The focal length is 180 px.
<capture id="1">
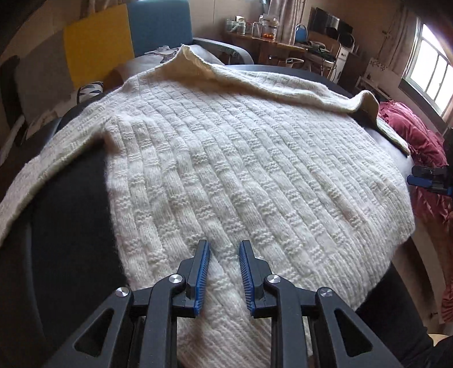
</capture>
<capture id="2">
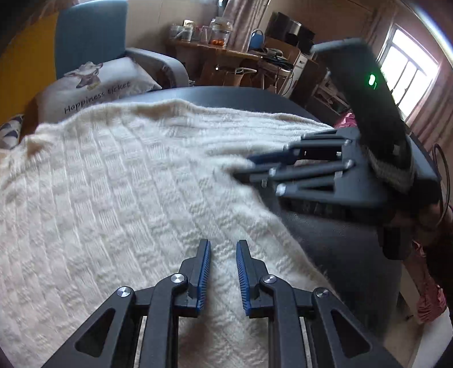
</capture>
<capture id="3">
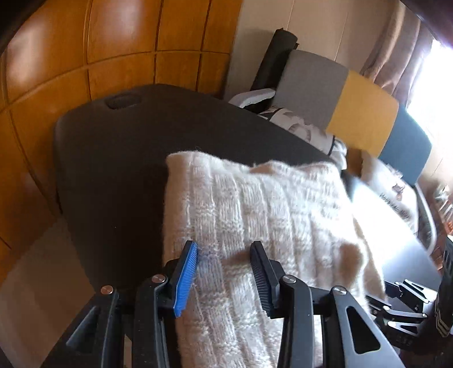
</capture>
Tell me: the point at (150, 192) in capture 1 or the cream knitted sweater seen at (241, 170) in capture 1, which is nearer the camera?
Going with the point at (150, 192) in capture 1.
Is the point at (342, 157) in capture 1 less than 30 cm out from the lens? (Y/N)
Y
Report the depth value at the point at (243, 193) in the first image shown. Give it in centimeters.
Somewhere near 14.2 cm.
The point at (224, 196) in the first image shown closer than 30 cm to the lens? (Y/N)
Y
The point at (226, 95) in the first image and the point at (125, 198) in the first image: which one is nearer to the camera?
the point at (125, 198) in the first image
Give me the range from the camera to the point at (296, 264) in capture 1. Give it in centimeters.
11.3 cm or so.
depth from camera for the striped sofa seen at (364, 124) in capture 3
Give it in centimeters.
Depth: 74.7 cm.
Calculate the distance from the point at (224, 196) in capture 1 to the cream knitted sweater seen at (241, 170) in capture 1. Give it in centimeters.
It's about 3.1 cm.
